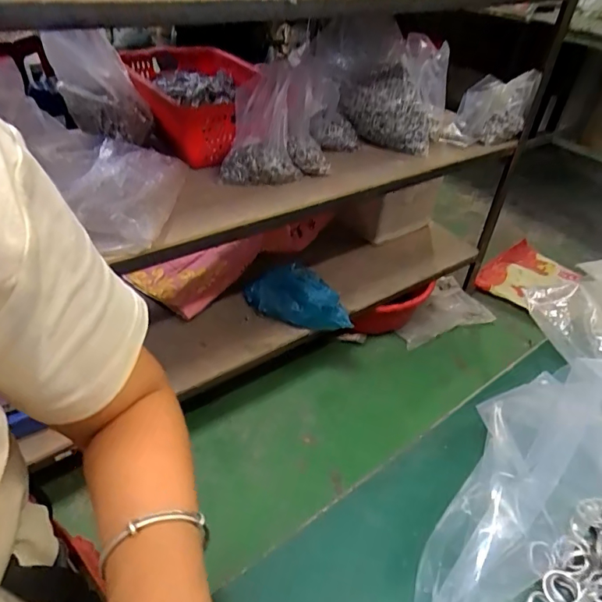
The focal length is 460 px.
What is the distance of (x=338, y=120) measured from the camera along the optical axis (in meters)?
1.074

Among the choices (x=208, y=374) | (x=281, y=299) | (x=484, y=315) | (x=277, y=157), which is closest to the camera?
(x=277, y=157)

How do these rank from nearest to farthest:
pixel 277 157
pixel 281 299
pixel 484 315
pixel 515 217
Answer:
pixel 277 157 → pixel 281 299 → pixel 484 315 → pixel 515 217

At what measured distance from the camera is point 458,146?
3.633 feet

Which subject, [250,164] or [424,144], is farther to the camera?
[424,144]

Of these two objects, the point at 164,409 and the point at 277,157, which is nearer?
the point at 164,409

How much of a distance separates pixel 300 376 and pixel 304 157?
2.031 feet

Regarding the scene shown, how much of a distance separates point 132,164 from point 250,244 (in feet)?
1.998

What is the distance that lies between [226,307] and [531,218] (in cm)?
136.1

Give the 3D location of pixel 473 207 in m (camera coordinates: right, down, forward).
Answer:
(0.780, -0.421, 2.068)

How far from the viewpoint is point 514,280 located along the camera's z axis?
1685 millimetres

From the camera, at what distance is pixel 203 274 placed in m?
1.260

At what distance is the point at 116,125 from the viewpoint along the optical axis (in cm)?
99.0

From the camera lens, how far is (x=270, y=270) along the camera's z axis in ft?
4.053

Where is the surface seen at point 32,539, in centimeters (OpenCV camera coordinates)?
(-22.0, 19.5, 37.5)

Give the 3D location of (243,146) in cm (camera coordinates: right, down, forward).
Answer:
(-11.8, -31.7, 94.2)

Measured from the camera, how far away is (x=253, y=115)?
1.034 metres

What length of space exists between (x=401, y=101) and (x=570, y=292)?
70.3 centimetres

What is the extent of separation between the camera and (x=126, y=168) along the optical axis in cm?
89.8

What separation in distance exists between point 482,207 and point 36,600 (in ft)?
6.687

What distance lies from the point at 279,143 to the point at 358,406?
738 millimetres

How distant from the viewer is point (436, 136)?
3.774 feet

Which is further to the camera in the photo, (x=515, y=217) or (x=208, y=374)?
(x=515, y=217)
